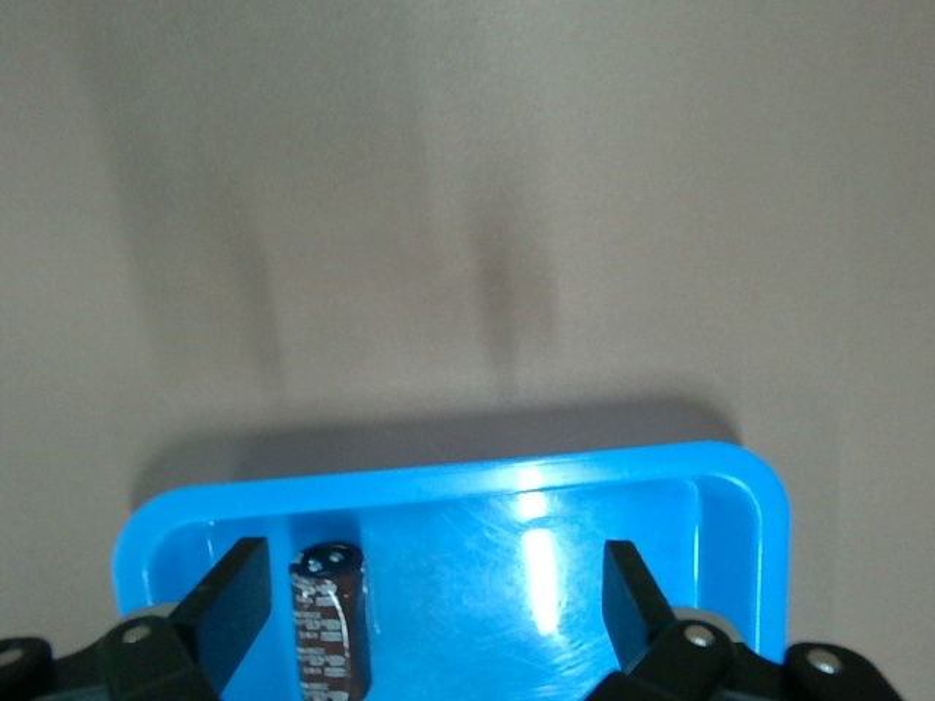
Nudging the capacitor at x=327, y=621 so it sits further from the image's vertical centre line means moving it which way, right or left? Left
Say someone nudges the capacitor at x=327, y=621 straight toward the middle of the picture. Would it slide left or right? Right
